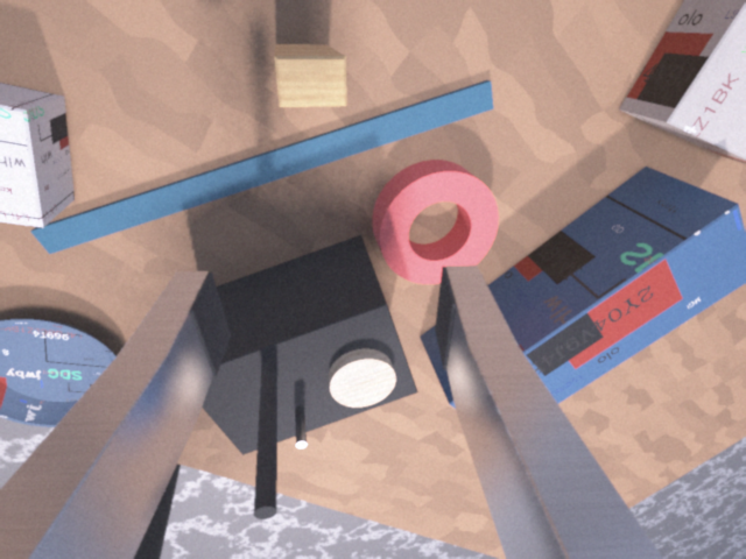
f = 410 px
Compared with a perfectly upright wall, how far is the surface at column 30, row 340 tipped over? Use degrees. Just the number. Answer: 90
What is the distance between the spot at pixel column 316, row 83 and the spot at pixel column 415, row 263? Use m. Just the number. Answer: 0.108
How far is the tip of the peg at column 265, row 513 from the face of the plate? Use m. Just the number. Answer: 0.061
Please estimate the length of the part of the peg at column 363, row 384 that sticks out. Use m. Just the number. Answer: 0.006
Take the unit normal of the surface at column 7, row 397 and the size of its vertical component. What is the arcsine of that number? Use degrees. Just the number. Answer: 40
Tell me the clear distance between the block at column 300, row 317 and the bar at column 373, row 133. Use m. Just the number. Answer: 0.042
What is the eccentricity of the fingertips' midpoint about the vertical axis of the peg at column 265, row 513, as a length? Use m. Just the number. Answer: 0.057
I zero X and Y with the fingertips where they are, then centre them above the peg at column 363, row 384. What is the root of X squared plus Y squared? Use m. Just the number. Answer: 0.065
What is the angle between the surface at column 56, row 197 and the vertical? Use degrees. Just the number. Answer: 0
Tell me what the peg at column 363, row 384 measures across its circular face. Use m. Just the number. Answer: 0.028
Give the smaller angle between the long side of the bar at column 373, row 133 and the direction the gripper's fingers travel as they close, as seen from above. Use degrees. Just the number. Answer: 14
